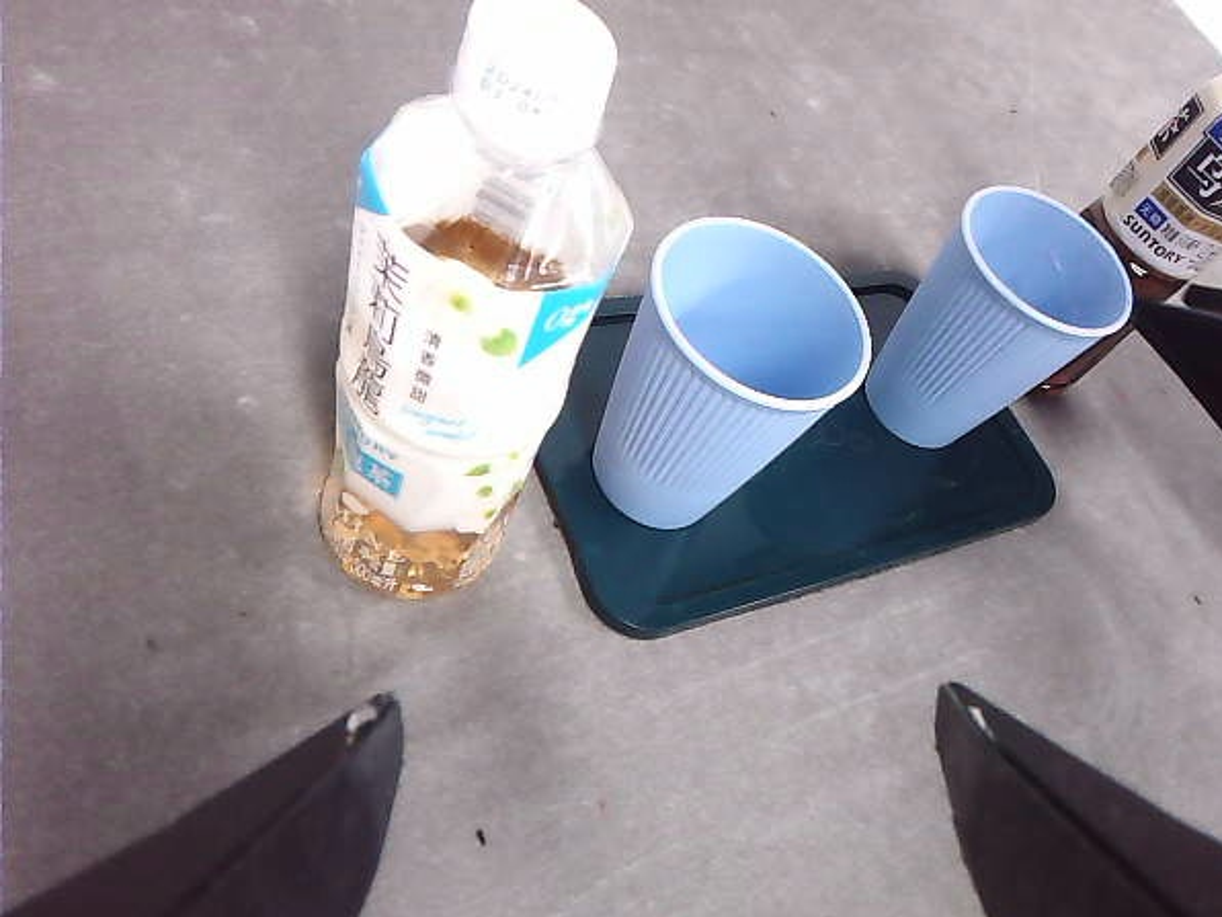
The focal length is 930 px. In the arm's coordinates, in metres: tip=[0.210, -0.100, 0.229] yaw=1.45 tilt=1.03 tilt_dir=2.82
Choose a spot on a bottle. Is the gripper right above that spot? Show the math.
Bottle: pixel (495, 224)
Where the gripper would land: below the picture
Offset right in the picture ≈ -0.034 m
Offset up in the picture ≈ 0.120 m
Picture right, in the arm's axes = (cos(yaw), sin(yaw)) = (cos(1.45), sin(1.45)) = (0.121, 0.993)
Picture up, in the arm's axes = (-sin(yaw), cos(yaw)) = (-0.993, 0.121)
Move = offset right × picture right + offset up × picture up = -0.034 × (0.121, 0.993) + 0.120 × (-0.993, 0.121) = (-0.123, -0.019) m
Target = tip + move = (0.210, -0.100) + (-0.123, -0.019) = (0.087, -0.119) m
Distance to move = √((-0.123)² + (-0.019)²) = 0.124 m
Lined up (within 0.02 m)? 0.124 ≥ 0.02, so no
